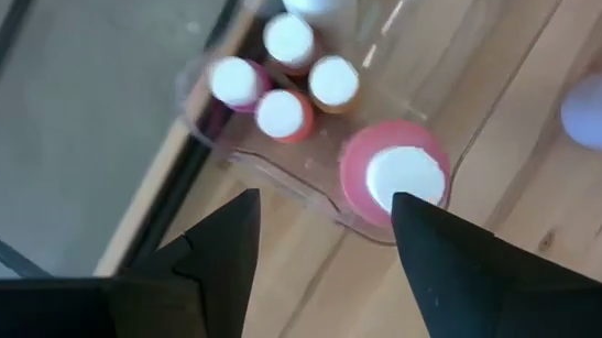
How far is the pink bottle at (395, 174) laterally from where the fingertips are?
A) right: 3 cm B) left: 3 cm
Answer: A) right: 3 cm
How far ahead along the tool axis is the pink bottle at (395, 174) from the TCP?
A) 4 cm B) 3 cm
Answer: B) 3 cm
